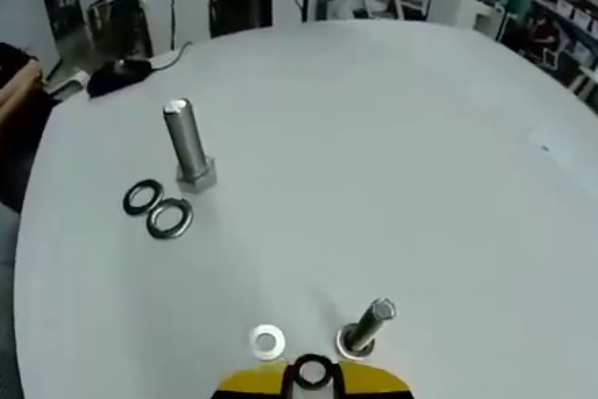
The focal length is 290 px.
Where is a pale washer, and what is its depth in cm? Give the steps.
Position in the image: (269, 342)
Endpoints: (249, 343), (285, 343)
Size in pixels = 285 - 249 = 36 px
Real size: about 1.9 cm
Distance = focal length * real size / size in pixels = 290 * 1.9 / 36 = 15.3 cm
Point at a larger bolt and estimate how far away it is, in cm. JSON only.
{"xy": [187, 146], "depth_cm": 17.6}
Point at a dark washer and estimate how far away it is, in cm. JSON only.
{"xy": [312, 372], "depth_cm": 13.8}
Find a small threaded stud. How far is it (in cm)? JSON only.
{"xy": [365, 327], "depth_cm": 10.9}
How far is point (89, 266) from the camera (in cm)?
16.9
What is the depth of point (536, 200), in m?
0.216
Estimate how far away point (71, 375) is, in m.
0.125
